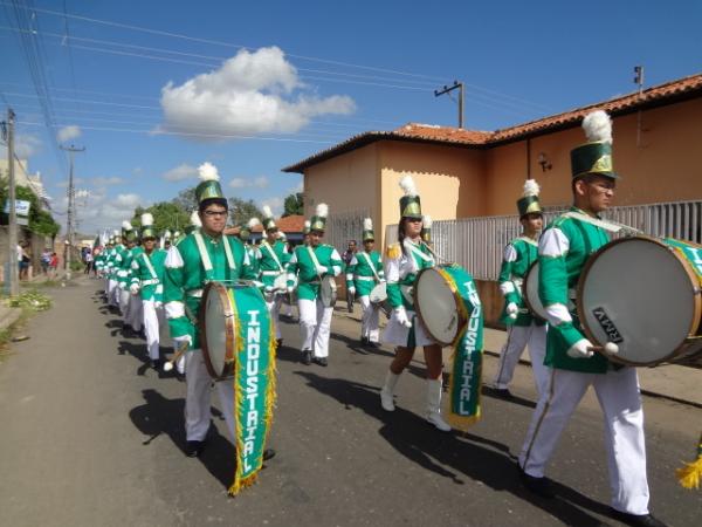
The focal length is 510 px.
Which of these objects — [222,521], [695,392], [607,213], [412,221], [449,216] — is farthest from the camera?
[449,216]

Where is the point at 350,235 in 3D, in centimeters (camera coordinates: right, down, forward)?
(-2, -91, 1703)

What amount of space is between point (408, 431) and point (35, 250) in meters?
35.9

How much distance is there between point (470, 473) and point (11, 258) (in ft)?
61.6

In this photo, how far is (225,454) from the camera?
4043mm

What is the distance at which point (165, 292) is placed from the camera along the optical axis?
4035mm

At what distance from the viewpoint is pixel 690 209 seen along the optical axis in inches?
307

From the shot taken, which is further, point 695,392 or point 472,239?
point 472,239

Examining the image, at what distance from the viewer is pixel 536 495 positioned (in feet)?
10.9

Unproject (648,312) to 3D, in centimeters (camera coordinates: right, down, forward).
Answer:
(152, 25, 263)

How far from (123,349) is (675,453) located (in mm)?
7904

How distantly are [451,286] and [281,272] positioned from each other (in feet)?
19.5

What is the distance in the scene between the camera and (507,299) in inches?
206

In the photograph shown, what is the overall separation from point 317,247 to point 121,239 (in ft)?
29.7

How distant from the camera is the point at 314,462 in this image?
391 centimetres

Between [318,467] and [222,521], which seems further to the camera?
[318,467]

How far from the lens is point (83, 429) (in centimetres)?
477

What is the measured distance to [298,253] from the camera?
794cm

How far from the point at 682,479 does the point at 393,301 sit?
8.56 feet

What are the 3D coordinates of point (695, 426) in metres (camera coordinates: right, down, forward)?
(3.26, 1.54, 4.86)

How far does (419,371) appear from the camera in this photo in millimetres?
6891

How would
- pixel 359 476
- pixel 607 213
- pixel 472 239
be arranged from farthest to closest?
1. pixel 472 239
2. pixel 607 213
3. pixel 359 476

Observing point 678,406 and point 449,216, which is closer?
point 678,406
